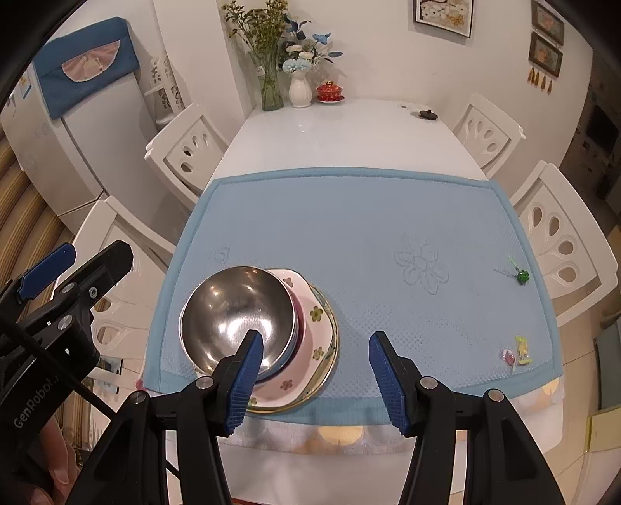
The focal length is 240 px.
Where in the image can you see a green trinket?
(522,276)

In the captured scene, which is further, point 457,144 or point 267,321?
point 457,144

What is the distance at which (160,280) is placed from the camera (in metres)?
0.491

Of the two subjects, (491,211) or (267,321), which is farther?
(491,211)

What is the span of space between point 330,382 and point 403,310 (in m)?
0.148

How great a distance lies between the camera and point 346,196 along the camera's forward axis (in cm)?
46.4

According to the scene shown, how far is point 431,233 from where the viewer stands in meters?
0.402

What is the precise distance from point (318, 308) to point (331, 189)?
28.7 cm

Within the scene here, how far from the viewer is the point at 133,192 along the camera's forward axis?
0.836 metres

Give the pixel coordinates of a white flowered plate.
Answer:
[311, 330]

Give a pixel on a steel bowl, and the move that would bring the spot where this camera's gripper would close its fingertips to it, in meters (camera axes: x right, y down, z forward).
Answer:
[237,311], offset (-0.081, 0.002, 0.114)

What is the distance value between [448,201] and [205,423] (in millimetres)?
546

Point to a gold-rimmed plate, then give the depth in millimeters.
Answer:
(326, 371), 273 millimeters

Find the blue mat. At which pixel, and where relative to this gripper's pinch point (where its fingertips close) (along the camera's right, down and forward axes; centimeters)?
(349, 218), offset (6.8, -14.3, 30.4)

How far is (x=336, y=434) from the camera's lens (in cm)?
25.5

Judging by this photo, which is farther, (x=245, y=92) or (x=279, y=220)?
(x=245, y=92)

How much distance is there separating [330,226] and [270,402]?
0.307 metres

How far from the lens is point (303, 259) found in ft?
1.293

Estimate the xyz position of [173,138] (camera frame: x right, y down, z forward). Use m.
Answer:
(-0.397, -0.391, 0.513)

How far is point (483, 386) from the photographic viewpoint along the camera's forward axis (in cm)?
25.6

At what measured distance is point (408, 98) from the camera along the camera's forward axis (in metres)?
0.796

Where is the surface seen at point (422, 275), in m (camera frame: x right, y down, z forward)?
(0.178, 0.000, 0.360)
